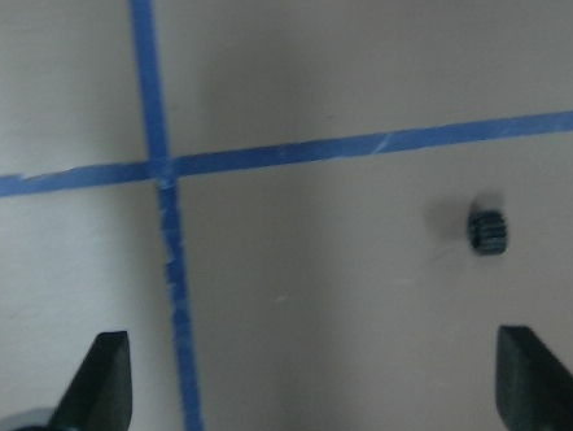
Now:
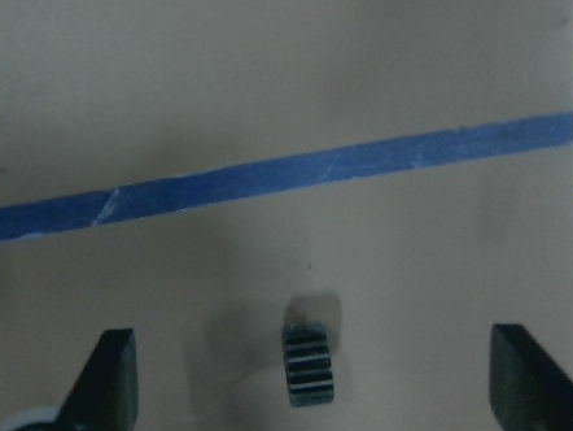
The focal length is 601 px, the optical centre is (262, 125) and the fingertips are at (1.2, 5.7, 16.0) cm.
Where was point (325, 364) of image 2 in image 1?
[502, 229]
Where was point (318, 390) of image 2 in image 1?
[497, 244]
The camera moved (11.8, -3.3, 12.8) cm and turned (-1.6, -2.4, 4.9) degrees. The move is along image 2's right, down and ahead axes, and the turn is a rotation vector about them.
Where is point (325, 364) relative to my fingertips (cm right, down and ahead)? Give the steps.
Match in image 1: (502, 229)
Lens distortion: small
Without the rotation = (502, 229) rotated by (1.6, 2.4, -4.9) degrees = (538, 191)
Shift in x = 538 - 325 = 213 px
Pixels from centre = 538 - 262 = 276 px
Depth = (focal length * move right - pixels from centre * move ahead) / shift = (601 * 11.8 - 276 * 12.8) / 213 = (7091.8 - 3532.8) / 213 = 3559 / 213 = 16.7 cm
Right of the camera = (x - centre x) * depth / focal length = (325 - 262) * 16.7 / 601 = 1.8 cm
Down from the camera = (y - centre y) * depth / focal length = (364 - 125) * 16.7 / 601 = 6.6 cm
From the fingertips = (right, down, depth) - fingertips = (1.8, 6.6, 16.7) - (1.2, 5.7, 16.0) = (0.6, 0.9, 0.7) cm
Between the fingers? maybe
